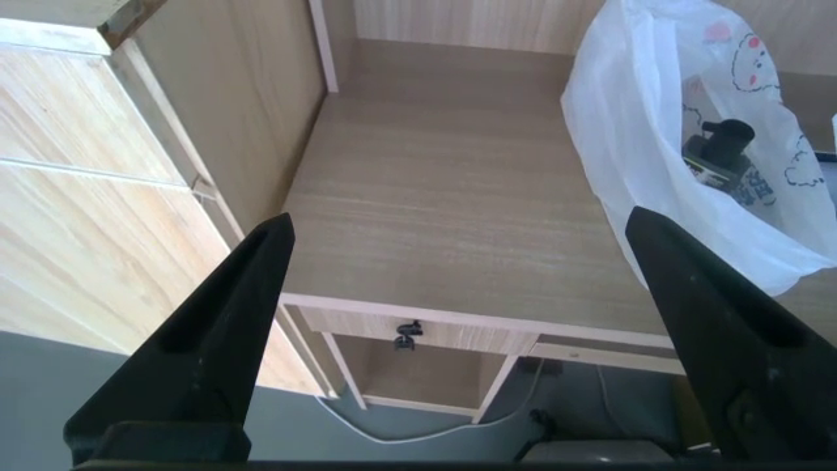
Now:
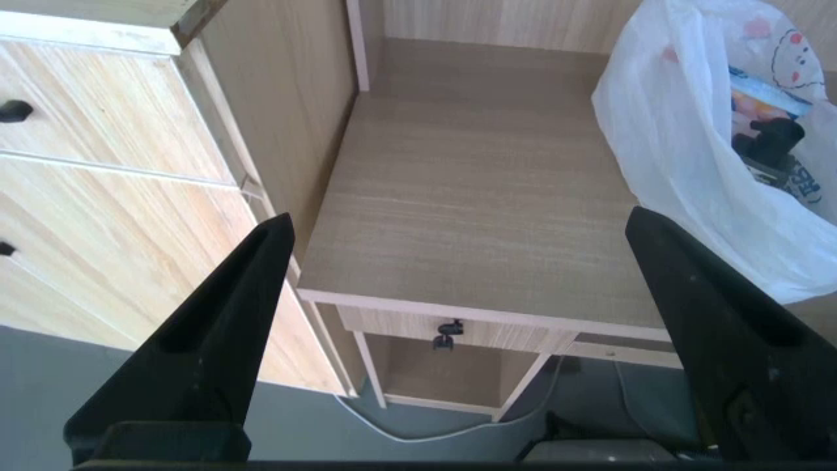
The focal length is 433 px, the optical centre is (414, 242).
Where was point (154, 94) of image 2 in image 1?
[93, 95]
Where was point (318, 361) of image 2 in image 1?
[293, 362]
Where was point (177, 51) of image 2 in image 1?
[107, 51]
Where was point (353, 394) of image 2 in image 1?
[333, 395]
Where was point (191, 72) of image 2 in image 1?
[128, 72]
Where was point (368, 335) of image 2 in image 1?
[336, 336]
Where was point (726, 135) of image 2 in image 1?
[674, 138]
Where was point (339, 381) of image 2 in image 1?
[316, 382]
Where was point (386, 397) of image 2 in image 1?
[365, 398]
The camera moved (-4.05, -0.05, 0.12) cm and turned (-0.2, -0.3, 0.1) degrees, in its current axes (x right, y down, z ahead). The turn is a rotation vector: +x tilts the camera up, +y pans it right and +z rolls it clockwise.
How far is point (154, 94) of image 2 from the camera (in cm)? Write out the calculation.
Match in image 1: (93, 95)
Lens distortion: small
With the camera's turn undone = (93, 95) rotated by (0.2, 0.3, -0.1) degrees = (96, 94)
Disparity in x = 96 - 154 = -58 px
Pixels from centre = 96 - 414 = -318 px
Depth = (focal length * move right - pixels from centre * move ahead) / disparity = (433 * (-4.05) - (-318) * 0.12) / (-58) = (-1753.65 - (-38.16)) / (-58) = -1715.49 / (-58) = 29.6 cm
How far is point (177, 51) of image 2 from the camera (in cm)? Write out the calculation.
Match in image 1: (107, 51)
Lens distortion: small
With the camera's turn undone = (107, 51) rotated by (0.2, 0.3, -0.1) degrees = (110, 50)
Disparity in x = 110 - 177 = -67 px
Pixels from centre = 110 - 414 = -304 px
Depth = (focal length * move right - pixels from centre * move ahead) / disparity = (433 * (-4.05) - (-304) * 0.12) / (-67) = (-1753.65 - (-36.48)) / (-67) = -1717.17 / (-67) = 25.6 cm
